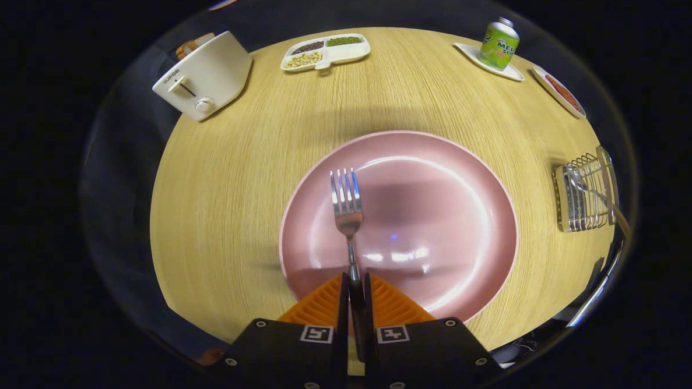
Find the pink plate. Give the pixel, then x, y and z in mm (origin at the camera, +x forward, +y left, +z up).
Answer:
[446, 215], at (155, -91, -22)

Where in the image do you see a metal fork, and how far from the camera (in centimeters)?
(347, 207), 16.6 centimeters

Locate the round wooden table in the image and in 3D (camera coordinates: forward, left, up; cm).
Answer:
[242, 174], at (21.2, 12.8, 2.8)

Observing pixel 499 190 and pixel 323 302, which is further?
pixel 499 190

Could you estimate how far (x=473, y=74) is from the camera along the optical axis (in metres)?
0.203

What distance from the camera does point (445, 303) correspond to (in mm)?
132

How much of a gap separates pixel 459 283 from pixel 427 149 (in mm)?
147

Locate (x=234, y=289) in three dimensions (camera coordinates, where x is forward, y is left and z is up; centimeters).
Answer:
(17.5, 13.9, -13.0)

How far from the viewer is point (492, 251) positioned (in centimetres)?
13.2

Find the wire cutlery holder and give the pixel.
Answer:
(583, 195)

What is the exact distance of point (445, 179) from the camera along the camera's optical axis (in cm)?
16.1

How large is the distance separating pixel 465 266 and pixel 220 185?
0.991 feet

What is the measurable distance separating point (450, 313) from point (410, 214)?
0.118m

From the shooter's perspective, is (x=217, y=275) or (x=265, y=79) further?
(x=265, y=79)

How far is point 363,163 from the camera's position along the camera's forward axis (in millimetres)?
173

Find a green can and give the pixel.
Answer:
(498,43)

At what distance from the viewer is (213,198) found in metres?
0.213

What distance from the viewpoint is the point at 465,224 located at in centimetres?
14.9

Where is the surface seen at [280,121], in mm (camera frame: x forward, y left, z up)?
(226, 87, 110)

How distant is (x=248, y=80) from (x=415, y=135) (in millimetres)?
369

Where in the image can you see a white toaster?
(204, 75)

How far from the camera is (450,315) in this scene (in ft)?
0.393

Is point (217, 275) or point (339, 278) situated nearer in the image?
point (339, 278)
